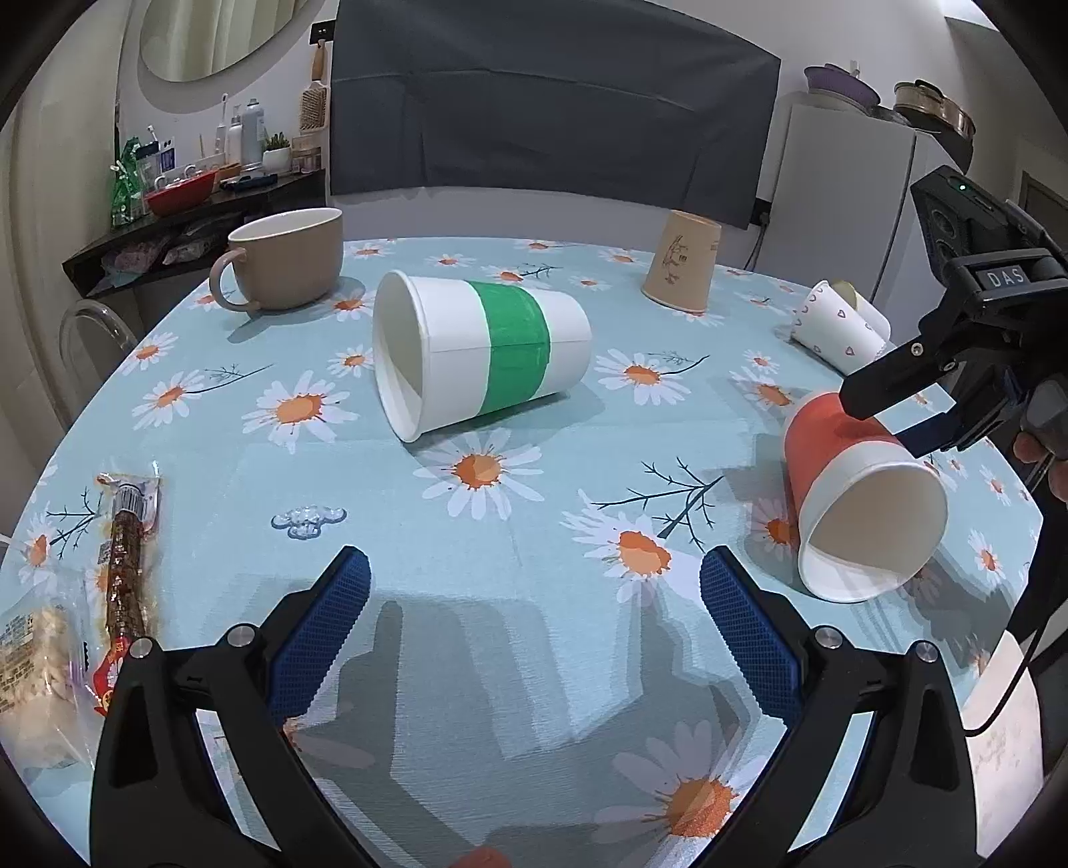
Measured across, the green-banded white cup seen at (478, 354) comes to 5.9 centimetres.
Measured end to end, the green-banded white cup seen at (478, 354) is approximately 10.6 centimetres.
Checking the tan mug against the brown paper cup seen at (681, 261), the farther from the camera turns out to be the brown paper cup.
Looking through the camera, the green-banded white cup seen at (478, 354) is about 15.5 centimetres away.
